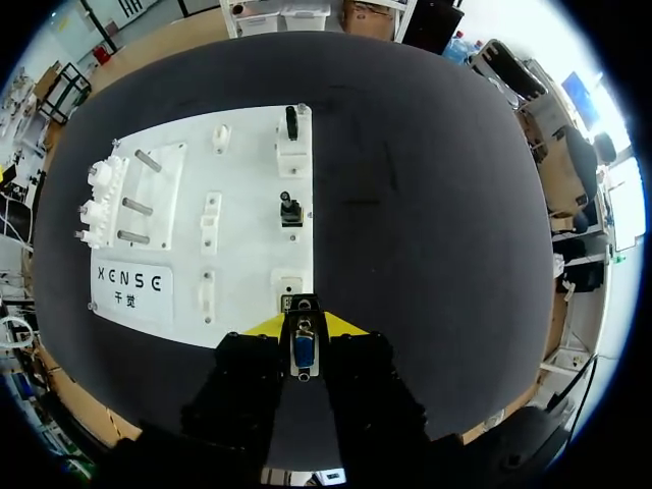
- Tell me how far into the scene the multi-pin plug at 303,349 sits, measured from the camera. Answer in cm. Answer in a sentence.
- The multi-pin plug at 303,349 has a depth from the camera of 9.1 cm.
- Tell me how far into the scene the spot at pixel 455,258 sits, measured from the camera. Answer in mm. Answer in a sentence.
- The spot at pixel 455,258 sits 198 mm from the camera.
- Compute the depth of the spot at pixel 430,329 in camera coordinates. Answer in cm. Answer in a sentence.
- From the viewpoint of this photo, the spot at pixel 430,329 is 18.6 cm away.
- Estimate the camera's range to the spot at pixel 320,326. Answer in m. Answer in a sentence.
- Along the camera's viewing axis, the spot at pixel 320,326 is 0.099 m out.
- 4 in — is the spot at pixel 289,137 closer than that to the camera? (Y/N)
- N
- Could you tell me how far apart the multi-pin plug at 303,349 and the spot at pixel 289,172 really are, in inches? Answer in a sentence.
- Taking depth into account, the multi-pin plug at 303,349 and the spot at pixel 289,172 are 6.0 in apart.
